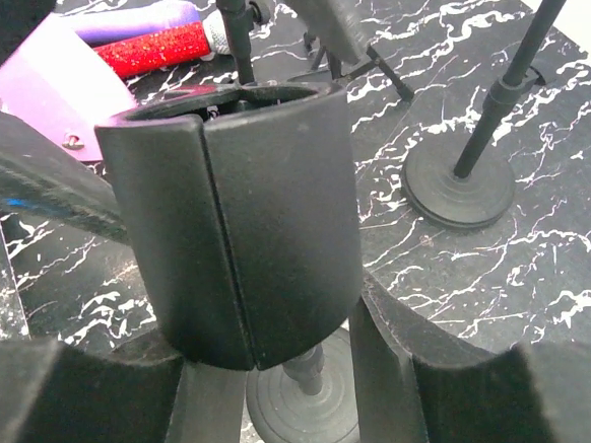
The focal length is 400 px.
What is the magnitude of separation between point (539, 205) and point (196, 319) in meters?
0.425

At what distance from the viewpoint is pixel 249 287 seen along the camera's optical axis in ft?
0.229

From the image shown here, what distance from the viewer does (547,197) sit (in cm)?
40.3

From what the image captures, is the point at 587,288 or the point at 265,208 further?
the point at 587,288

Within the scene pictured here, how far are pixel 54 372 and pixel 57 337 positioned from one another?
394 millimetres

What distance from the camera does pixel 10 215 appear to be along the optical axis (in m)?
0.422

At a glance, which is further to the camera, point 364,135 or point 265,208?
point 364,135

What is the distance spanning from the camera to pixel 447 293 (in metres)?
0.365

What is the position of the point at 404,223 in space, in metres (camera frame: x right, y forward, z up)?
(0.110, 0.397, -0.002)

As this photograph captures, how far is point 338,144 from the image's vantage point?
0.075m

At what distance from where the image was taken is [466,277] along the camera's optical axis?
14.58 inches

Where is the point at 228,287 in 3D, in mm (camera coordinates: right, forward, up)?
(-11, 69, -11)

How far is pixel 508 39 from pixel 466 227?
29.3cm

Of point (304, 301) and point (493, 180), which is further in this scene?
point (493, 180)

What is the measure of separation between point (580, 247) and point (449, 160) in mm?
151

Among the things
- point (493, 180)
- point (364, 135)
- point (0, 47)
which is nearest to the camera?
point (0, 47)

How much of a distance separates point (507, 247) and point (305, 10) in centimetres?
34.1

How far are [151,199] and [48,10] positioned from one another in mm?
97

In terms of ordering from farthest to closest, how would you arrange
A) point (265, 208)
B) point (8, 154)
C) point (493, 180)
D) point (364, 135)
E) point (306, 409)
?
point (364, 135) → point (493, 180) → point (306, 409) → point (8, 154) → point (265, 208)

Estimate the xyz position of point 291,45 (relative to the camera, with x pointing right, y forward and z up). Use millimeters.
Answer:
(-4, 514, 229)

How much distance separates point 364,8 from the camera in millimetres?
541

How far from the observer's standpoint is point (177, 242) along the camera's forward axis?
68mm

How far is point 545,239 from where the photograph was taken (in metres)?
0.383
